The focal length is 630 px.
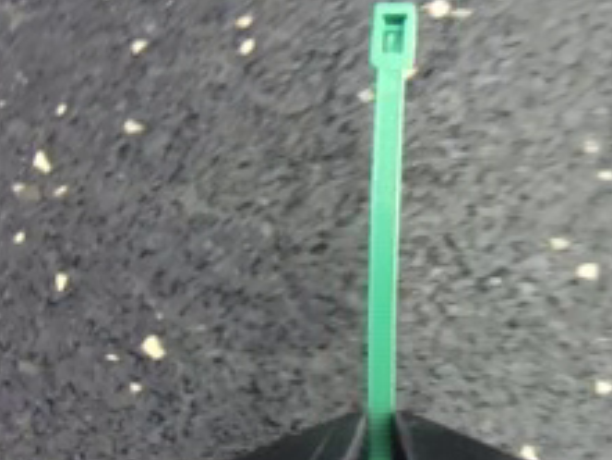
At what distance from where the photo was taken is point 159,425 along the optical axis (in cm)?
14.8

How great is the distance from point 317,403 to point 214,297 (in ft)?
0.117

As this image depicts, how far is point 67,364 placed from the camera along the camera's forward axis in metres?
0.151

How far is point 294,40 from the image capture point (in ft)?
0.529

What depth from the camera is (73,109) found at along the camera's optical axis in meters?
0.159

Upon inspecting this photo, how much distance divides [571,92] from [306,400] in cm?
10.8

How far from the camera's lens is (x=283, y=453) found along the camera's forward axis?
7.4 cm

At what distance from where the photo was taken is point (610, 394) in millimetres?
147

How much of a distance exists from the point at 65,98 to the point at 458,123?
0.105 metres

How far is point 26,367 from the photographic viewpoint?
0.494ft

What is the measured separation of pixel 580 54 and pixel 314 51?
0.243ft

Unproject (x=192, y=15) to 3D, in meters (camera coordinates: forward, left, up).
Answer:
(0.163, 0.032, 0.058)

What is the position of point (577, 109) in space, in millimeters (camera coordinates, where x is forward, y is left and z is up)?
(158, -73, 34)

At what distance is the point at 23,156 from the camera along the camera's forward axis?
158 mm

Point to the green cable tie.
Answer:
(383, 267)
